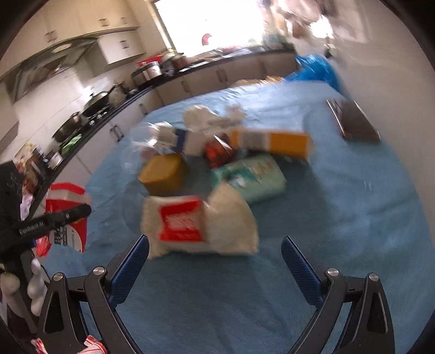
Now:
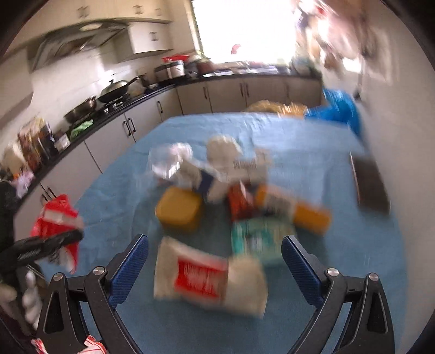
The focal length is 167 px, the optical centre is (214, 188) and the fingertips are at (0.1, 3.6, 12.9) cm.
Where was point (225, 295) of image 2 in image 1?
[208, 230]
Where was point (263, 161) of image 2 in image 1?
[235, 114]
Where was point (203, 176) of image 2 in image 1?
[178, 135]
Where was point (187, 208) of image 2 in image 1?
[168, 167]
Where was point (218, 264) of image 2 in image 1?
[195, 198]
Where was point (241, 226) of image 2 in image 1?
[220, 170]
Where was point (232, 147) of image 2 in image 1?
[205, 111]
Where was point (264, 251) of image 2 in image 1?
[246, 186]
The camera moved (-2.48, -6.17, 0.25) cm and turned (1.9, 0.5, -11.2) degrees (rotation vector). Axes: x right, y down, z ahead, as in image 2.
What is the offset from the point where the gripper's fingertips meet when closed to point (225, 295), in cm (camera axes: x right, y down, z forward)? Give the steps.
Match in image 1: (208, 230)
Lens distortion: too large to triangulate
Depth by eye ≈ 13.7 cm
Right of the camera ≈ 1.1 cm
Down from the camera ≈ 10.3 cm
From the fingertips = (right, down, depth) - fingertips = (1.1, 10.3, 13.7) - (0.1, 3.6, 12.9) = (1.0, 6.7, 0.8) cm
Between the fingers? no
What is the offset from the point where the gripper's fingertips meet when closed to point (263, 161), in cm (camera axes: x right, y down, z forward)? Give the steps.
Match in image 1: (235, 114)
Lens distortion: too large to triangulate
Depth by eye ≈ 26.7 cm
Right of the camera ≈ 8.2 cm
Down from the camera ≈ -4.4 cm
From the fingertips = (right, down, depth) - fingertips = (8.2, -4.4, 26.7) - (0.1, 3.6, 12.9) = (8.1, -8.0, 13.8) cm
Between the fingers? no
